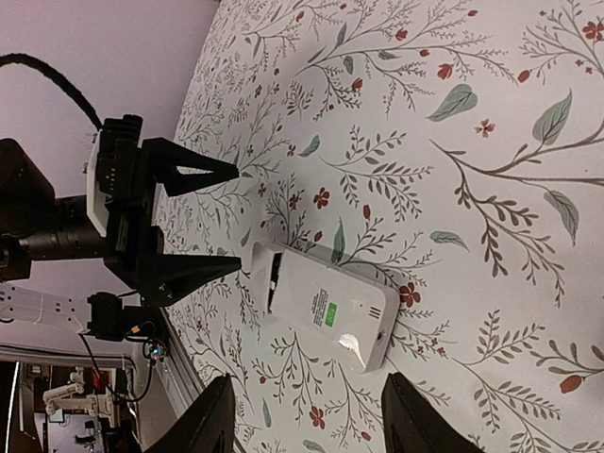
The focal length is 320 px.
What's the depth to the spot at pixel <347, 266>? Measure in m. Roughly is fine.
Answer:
0.22 metres or so.
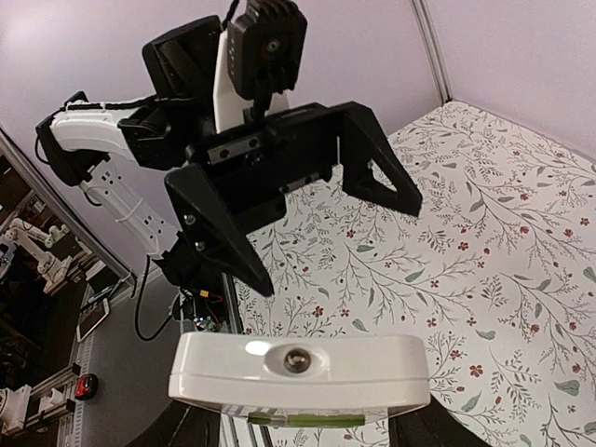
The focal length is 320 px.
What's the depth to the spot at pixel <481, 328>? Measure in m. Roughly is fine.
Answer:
0.35 metres or so.
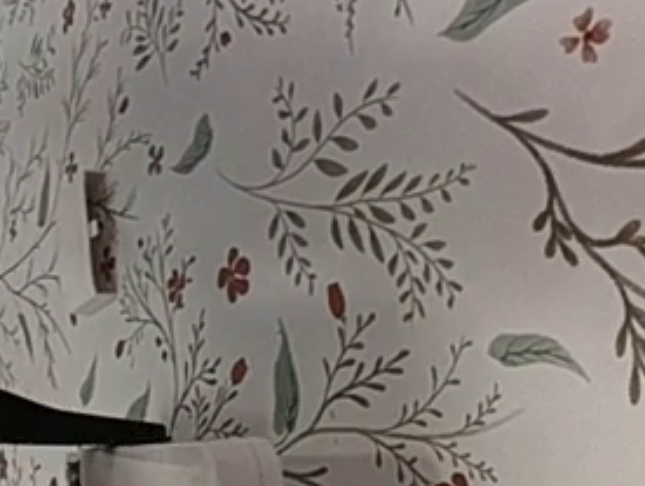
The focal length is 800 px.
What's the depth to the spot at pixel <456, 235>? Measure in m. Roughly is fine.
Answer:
0.18 metres or so.
